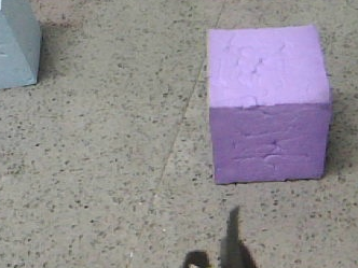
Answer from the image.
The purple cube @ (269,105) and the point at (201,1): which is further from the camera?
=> point at (201,1)
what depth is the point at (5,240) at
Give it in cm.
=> 28.1
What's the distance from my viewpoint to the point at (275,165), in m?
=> 0.275
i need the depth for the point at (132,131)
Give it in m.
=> 0.324
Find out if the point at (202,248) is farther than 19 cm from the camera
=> Yep.
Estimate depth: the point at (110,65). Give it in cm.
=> 37.0
